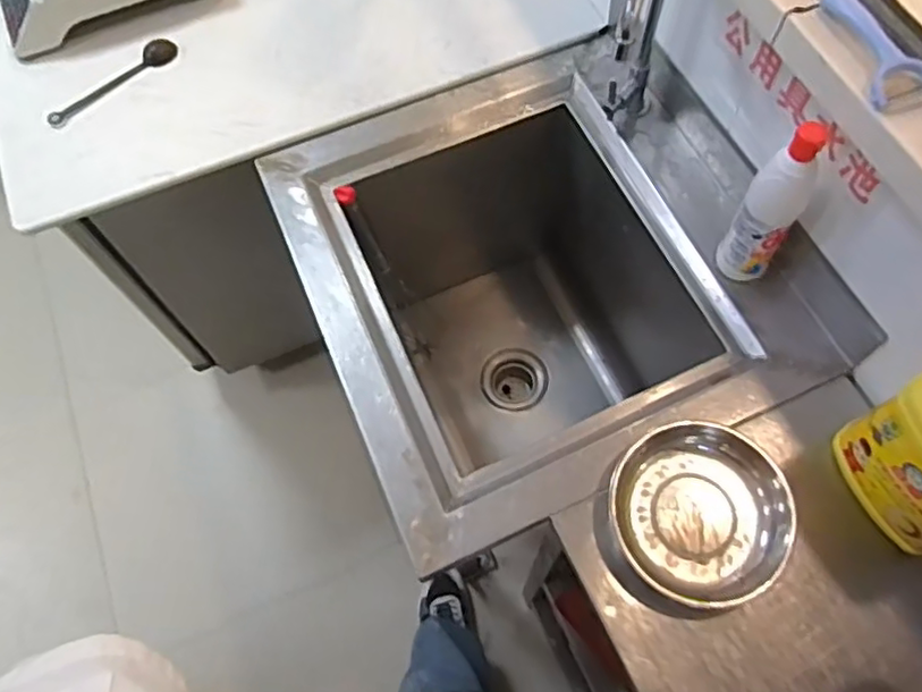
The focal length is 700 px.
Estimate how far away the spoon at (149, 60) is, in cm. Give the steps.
Edge pixels: (46, 119), (175, 43)
Physical size across the line of sight ≈ 21.9 cm
Apparent size = √((175 − 46)² + (119 − 43)²) = 150 px
Depth = focal length × physical size / apparent size = 700 × 21.9 / 150 = 102.2 cm
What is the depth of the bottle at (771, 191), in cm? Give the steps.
Edge pixels: (822, 122), (728, 278)
Physical size across the line of sight ≈ 20.2 cm
Apparent size = √((822 − 728)² + (278 − 122)²) = 182 px
Depth = focal length × physical size / apparent size = 700 × 20.2 / 182 = 77.7 cm
